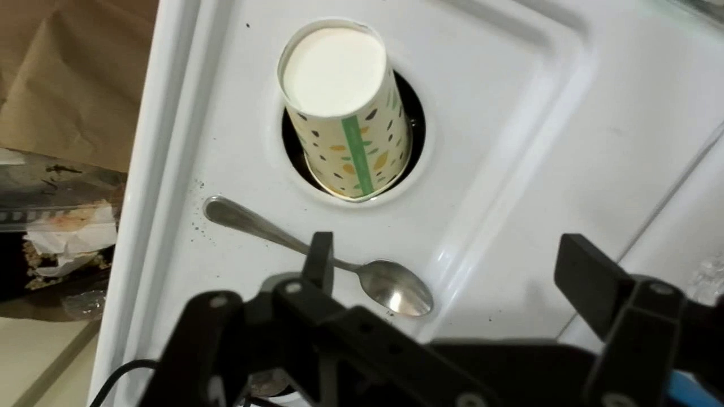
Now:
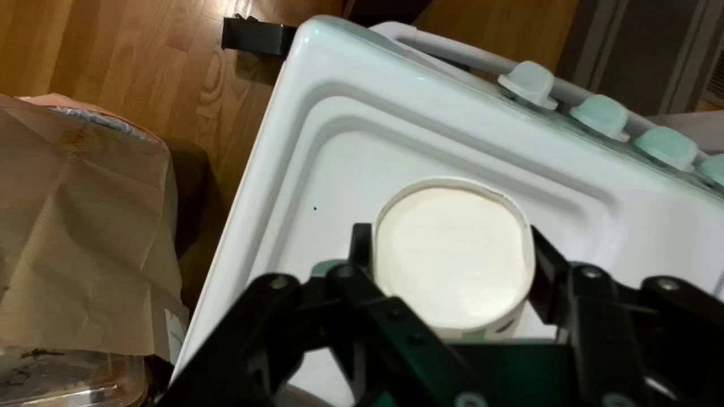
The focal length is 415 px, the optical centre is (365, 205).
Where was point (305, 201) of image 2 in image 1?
[235, 16]
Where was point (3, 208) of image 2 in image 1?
[0, 29]
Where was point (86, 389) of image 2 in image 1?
[108, 205]
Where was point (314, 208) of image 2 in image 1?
[247, 25]
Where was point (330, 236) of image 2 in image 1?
[264, 57]
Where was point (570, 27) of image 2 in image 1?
out of view
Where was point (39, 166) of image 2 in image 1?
out of view
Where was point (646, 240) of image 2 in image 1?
[620, 82]
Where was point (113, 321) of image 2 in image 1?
[104, 141]
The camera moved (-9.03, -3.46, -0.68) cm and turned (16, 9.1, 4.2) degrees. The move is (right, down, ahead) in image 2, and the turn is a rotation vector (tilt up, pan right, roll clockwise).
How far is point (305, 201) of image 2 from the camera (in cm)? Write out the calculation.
Match in image 1: (235, 16)
Lens distortion: small
With the camera's turn undone = (235, 16) rotated by (-16, -9.1, -4.2) degrees = (163, 148)
Shift in x = 163 - 305 = -142 px
Pixels from centre = 163 - 365 = -202 px
Depth = (focal length * move right - pixels from centre * move ahead) / shift = (415 * (-9.03) - (-202) * (-0.68)) / (-142) = (-3747.45 - 137.36) / (-142) = -3884.81 / (-142) = 27.4 cm
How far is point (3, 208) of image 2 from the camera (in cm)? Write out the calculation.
Match in image 1: (0, 29)
Lens distortion: small
With the camera's turn undone = (0, 29) rotated by (-16, -9.1, -4.2) degrees = (-111, 168)
Shift in x = -111 - 3 = -114 px
Pixels from centre = -111 - 365 = -476 px
Depth = (focal length * move right - pixels from centre * move ahead) / shift = (415 * (-9.03) - (-476) * (-0.68)) / (-114) = (-3747.45 - 323.68) / (-114) = -4071.13 / (-114) = 35.7 cm
